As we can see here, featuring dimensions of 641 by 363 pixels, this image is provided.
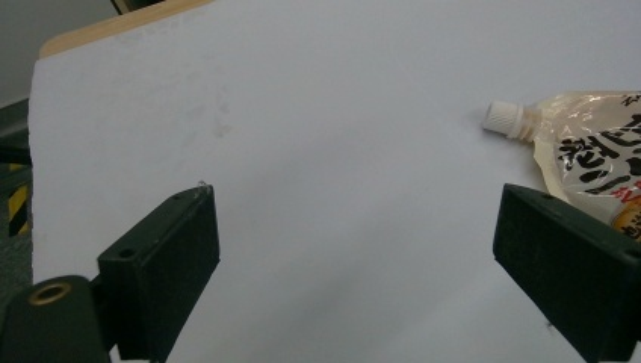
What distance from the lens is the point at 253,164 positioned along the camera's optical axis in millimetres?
202

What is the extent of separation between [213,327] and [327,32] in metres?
0.240

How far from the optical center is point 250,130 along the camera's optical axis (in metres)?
0.219

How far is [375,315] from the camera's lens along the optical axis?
145 mm

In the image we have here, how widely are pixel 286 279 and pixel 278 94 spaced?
5.38 inches

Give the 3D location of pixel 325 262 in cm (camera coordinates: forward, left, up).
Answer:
(16.1, -0.3, -4.0)

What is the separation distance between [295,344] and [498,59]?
0.235m

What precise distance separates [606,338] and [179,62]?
301 mm

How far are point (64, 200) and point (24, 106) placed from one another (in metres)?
1.355

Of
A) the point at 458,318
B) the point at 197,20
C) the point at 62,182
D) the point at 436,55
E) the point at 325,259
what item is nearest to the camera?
the point at 458,318

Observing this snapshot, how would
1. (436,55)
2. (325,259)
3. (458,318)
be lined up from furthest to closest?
(436,55) > (325,259) > (458,318)

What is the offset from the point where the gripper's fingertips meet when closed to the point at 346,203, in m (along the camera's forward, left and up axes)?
(0.067, -0.004, -0.006)

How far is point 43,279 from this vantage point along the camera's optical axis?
16.9cm

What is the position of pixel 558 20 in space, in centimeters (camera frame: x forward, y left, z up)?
(26.1, -19.2, 12.9)

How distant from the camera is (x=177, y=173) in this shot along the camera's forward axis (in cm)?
20.3

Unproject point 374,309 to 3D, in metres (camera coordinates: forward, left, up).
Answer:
(0.146, -0.025, -0.058)

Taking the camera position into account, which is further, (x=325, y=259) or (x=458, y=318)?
(x=325, y=259)

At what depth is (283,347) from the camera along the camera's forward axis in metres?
0.141

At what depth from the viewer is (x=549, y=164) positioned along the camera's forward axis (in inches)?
6.90

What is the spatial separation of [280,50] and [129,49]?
141 mm

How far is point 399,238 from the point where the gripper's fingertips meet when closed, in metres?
0.064

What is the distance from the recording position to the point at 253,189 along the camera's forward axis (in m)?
0.191

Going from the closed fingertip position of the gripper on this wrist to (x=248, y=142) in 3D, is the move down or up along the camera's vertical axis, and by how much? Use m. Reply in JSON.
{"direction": "up", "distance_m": 0.031}

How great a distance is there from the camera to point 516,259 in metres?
0.087

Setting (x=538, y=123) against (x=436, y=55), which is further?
(x=436, y=55)

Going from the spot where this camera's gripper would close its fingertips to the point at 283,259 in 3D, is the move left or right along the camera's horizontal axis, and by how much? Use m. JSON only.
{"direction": "left", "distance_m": 0.029}
